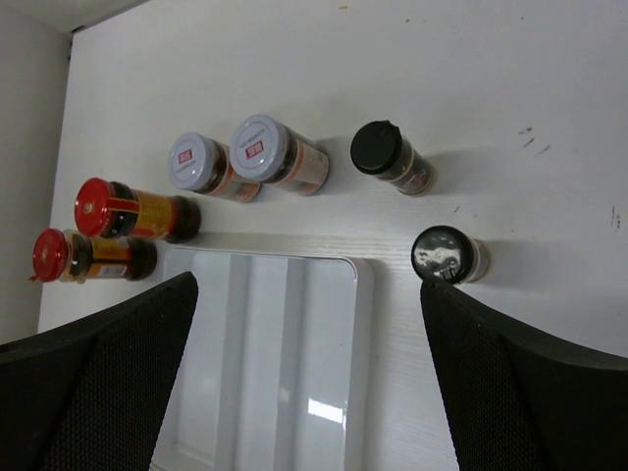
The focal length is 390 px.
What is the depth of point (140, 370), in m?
0.104
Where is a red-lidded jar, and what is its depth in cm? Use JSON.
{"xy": [66, 255], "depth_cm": 44.8}
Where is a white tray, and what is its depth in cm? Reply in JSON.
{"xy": [269, 396], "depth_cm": 42.8}
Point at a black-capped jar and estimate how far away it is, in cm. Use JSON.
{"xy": [383, 154], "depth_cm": 27.8}
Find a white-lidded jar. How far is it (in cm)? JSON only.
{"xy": [199, 167], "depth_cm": 39.0}
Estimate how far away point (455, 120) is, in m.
0.358
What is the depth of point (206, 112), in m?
0.534
